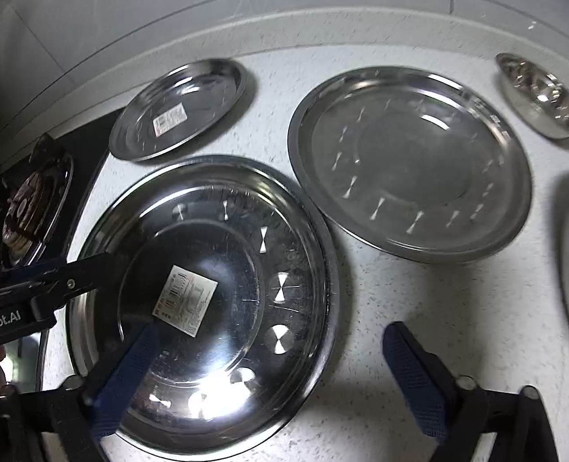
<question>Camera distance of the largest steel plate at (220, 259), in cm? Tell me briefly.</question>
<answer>The range from the camera to the largest steel plate at (220, 259) is 16.4 cm.</answer>
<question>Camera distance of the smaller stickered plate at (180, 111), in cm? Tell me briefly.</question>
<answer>The range from the camera to the smaller stickered plate at (180, 111) is 24.7 cm.</answer>
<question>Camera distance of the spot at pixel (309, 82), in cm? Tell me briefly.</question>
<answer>The range from the camera to the spot at pixel (309, 82) is 22.3 cm.</answer>
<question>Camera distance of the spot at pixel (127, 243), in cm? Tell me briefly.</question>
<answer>The range from the camera to the spot at pixel (127, 243) is 18.7 cm.</answer>
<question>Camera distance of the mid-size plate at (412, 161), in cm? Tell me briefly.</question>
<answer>The range from the camera to the mid-size plate at (412, 161) is 16.6 cm.</answer>
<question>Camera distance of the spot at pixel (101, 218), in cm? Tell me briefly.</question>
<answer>The range from the camera to the spot at pixel (101, 218) is 19.0 cm.</answer>
